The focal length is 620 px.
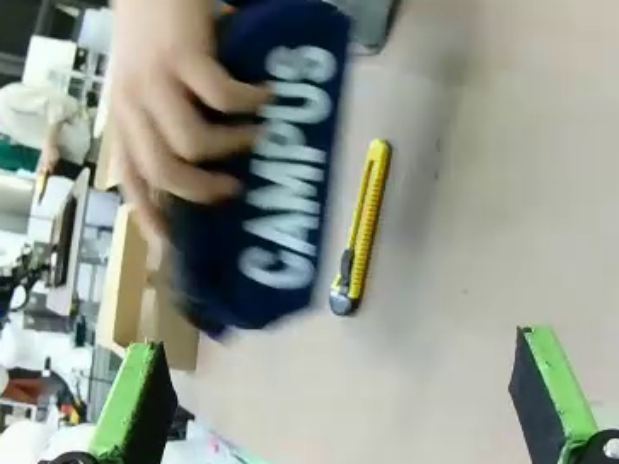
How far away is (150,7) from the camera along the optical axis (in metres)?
0.330

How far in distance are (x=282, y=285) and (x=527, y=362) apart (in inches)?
10.82

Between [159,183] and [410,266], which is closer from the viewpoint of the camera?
[159,183]

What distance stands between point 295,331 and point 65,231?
2.220m

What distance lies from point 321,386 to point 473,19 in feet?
1.068

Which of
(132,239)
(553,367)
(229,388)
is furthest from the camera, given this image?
(132,239)

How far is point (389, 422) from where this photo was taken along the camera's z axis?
437 mm

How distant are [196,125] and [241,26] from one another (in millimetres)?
64

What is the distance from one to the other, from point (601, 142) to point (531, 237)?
2.73 inches

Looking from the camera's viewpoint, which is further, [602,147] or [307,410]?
[307,410]

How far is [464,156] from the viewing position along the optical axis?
406mm

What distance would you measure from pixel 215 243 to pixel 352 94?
0.246 meters

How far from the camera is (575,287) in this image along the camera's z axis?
0.307 m

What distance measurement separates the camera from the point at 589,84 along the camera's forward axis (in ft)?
1.029

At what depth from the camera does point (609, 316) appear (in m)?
0.285

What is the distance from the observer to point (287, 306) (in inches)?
15.74

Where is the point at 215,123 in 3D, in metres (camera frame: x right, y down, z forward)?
(-0.054, -0.062, 0.350)

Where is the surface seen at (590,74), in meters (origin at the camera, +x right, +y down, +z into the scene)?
(0.156, -0.085, 0.313)

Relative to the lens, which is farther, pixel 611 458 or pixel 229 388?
pixel 229 388

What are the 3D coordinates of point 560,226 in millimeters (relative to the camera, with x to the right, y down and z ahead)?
(137, -2, 323)

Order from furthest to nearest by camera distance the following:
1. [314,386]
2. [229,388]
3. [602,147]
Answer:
[229,388], [314,386], [602,147]

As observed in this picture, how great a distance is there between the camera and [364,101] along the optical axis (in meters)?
0.538

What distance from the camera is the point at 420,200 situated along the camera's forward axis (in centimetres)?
44.3
